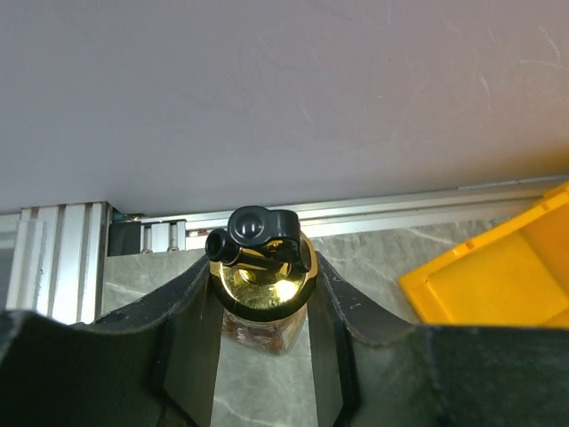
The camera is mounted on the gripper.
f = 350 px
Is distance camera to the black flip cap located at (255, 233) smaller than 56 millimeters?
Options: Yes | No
No
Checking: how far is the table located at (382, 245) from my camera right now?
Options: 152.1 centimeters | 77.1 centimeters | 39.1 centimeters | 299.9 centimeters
39.1 centimeters
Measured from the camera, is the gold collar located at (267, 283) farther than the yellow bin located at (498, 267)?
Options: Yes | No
No
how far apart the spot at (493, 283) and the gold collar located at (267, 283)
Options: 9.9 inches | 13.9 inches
13.9 inches
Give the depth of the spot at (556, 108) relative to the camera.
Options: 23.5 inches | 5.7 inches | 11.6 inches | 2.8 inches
11.6 inches
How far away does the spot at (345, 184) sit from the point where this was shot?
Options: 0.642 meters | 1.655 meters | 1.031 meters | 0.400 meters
0.400 meters
